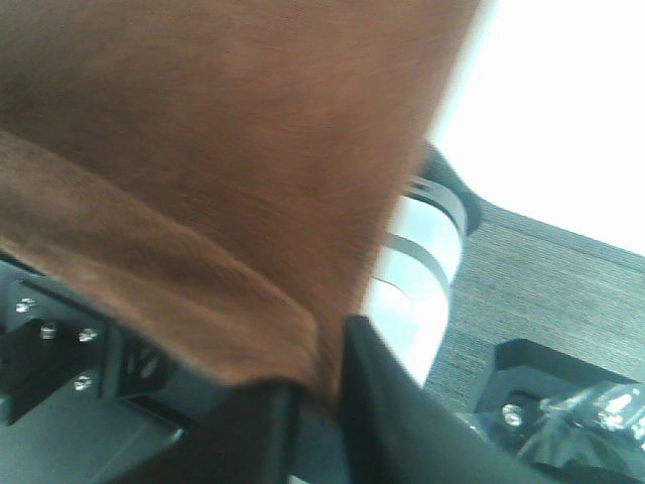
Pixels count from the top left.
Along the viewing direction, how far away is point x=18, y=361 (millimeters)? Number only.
296

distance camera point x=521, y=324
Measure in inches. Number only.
42.3

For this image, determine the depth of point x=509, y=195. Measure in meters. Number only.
0.252

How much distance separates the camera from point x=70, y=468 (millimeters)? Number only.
372

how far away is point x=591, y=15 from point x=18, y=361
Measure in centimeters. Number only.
34.6

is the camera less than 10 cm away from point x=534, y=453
No

